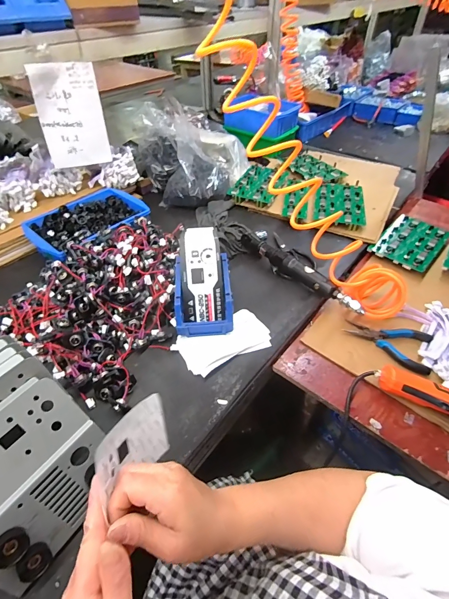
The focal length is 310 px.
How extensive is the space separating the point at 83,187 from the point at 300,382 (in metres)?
0.776

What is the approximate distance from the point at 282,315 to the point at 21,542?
1.572 ft

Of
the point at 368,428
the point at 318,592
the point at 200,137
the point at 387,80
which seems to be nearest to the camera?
the point at 318,592

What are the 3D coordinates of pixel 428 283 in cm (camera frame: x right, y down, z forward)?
(46.6, -3.8, 70.2)

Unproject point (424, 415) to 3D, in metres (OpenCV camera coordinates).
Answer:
(0.316, 0.183, 0.486)

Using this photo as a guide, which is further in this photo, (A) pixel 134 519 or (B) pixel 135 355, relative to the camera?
(B) pixel 135 355

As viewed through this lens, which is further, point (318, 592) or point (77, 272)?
point (77, 272)

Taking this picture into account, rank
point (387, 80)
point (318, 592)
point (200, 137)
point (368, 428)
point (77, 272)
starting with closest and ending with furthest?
1. point (318, 592)
2. point (368, 428)
3. point (77, 272)
4. point (200, 137)
5. point (387, 80)

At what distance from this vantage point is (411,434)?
0.475m

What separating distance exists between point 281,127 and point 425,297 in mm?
778

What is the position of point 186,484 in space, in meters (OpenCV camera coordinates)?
(-0.032, 0.156, 0.259)

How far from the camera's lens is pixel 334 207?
2.649 feet

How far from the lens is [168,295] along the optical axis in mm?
558

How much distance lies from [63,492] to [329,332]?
0.480 m

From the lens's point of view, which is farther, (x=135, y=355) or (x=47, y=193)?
(x=47, y=193)

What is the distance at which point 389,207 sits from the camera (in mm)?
875

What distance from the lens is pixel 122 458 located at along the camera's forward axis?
11.31 inches

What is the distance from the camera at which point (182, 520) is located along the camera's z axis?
0.237m

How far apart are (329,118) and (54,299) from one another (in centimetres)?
144.1

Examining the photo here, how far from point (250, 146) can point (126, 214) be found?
1.212 feet

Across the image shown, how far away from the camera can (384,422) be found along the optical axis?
485mm

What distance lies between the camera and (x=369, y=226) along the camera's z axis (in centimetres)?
80.4

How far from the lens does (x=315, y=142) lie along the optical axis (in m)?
1.307
